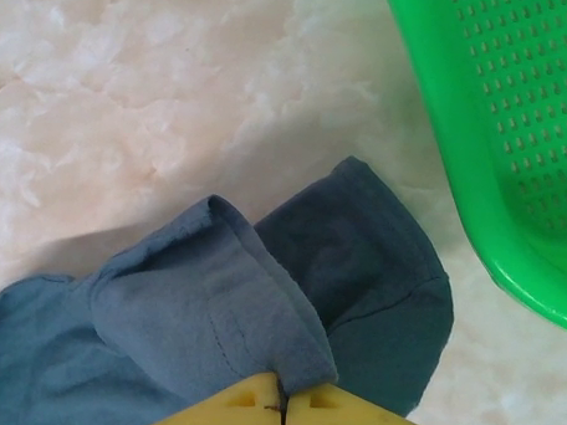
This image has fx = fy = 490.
Between the surface at (362,195) and the surface at (317,387), the object deeper in the scene is the surface at (362,195).
Along the camera's viewing axis, the surface at (57,399) is 29.0 centimeters out.
The direct distance between the surface at (57,399) and the surface at (262,149) works out to 19.5 centimeters.
The distance between the lens and the surface at (61,410) is 28.8 centimeters.
The range from the camera to the surface at (471,319) is 26.0 centimeters.
From the viewpoint of this photo, the surface at (262,149) is 29.8 centimeters away.
The straight-line distance between the surface at (471,319) and the surface at (317,387) is 20.1 centimeters.
The z-distance from the camera to the surface at (374,82) is 28.9 centimeters.
